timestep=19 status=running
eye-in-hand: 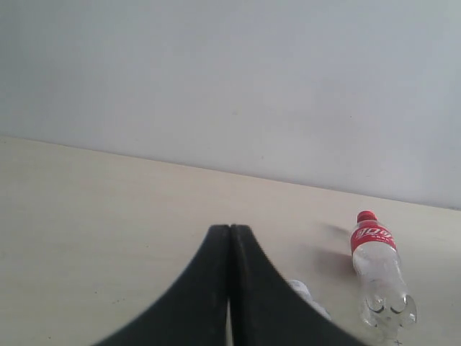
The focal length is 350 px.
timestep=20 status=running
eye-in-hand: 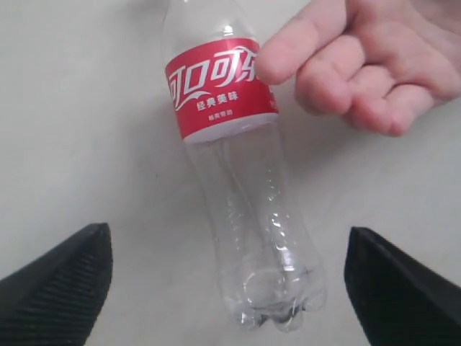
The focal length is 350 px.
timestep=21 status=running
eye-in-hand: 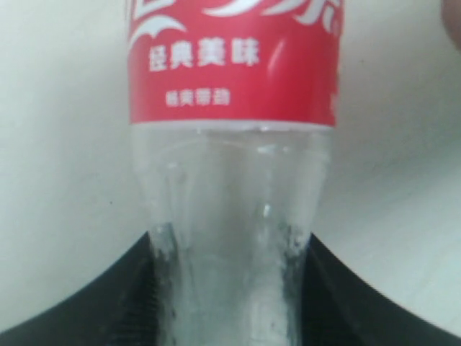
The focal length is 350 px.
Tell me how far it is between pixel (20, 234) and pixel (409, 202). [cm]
approximately 15.5cm
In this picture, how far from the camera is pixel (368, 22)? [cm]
approximately 13.4cm
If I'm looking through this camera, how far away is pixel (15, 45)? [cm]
approximately 14.4cm
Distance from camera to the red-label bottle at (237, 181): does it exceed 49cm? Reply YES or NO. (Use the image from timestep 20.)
NO
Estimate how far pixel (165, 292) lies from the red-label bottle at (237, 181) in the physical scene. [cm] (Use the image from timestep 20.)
approximately 9.1cm
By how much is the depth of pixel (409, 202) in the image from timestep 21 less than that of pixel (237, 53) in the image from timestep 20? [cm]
6.4cm
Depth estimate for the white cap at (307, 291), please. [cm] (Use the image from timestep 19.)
approximately 38.1cm
